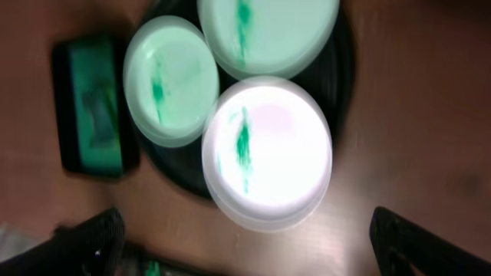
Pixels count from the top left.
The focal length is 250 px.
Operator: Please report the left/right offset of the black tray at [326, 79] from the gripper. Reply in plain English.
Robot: With respect to the gripper tips, the lateral displacement of the black tray is 97 mm right.
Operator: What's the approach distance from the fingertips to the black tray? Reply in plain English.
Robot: The black tray lies ahead of the gripper tips, along the gripper axis, by 226 mm.
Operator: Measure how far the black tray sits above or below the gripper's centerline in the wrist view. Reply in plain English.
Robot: Relative to where the jaws point in the wrist view, the black tray is 11 mm up.
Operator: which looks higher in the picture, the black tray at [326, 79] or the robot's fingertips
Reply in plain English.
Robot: The black tray at [326, 79] is higher in the picture.
